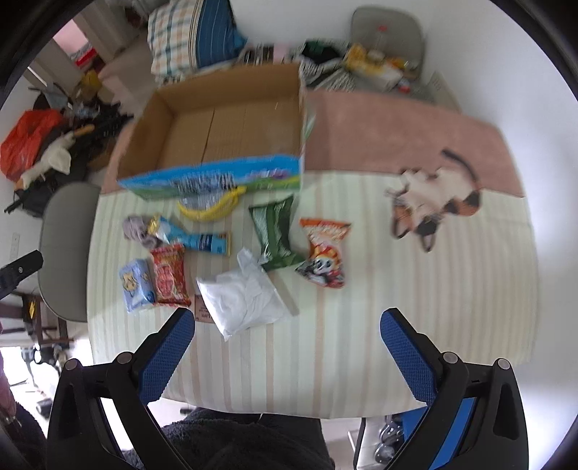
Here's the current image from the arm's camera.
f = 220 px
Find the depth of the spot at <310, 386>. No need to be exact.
37cm
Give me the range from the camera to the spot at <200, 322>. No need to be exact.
41cm
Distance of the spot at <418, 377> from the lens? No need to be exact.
7cm
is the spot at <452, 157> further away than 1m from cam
no
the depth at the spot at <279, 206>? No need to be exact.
42cm
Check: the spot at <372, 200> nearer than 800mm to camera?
yes
